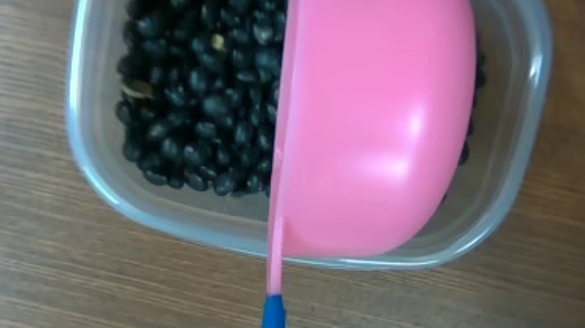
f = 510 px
So which is further, the spot at (140, 319) or the spot at (170, 215)?
A: the spot at (170, 215)
B: the spot at (140, 319)

B

So which is further, the spot at (511, 41) or the spot at (50, 277)?
A: the spot at (50, 277)
B: the spot at (511, 41)

A

What's the front-to-back distance from the spot at (33, 27) to the spot at (567, 188), relative to the camera?
A: 3.6 cm
B: 6.7 cm

A

